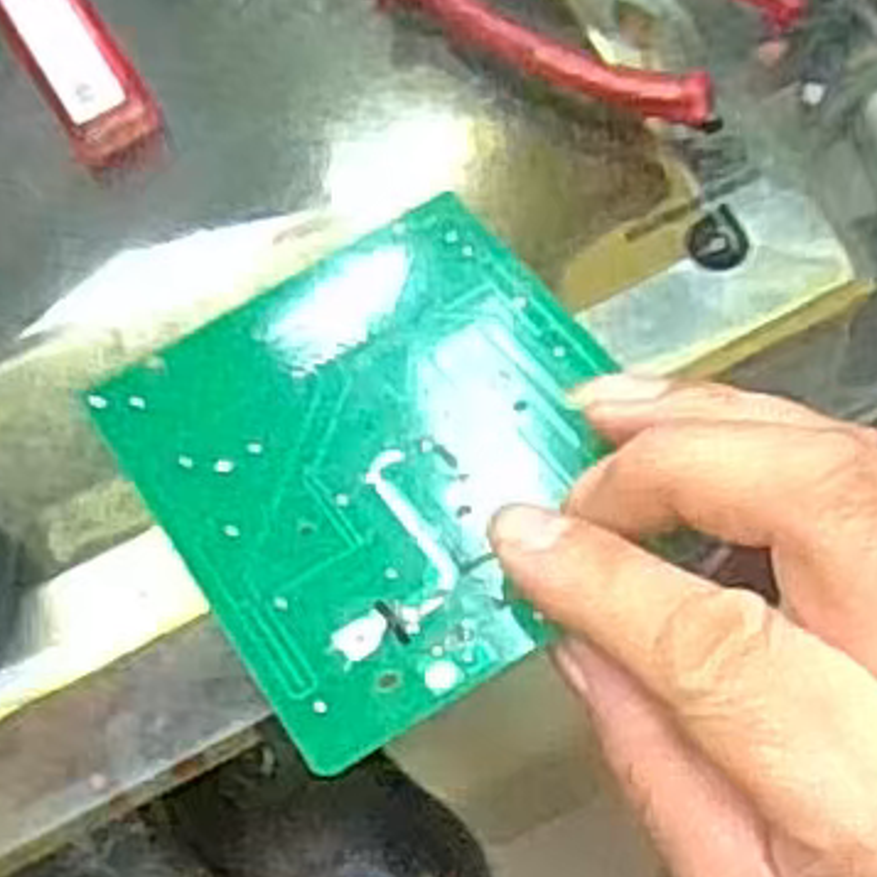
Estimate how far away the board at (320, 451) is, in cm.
31.0
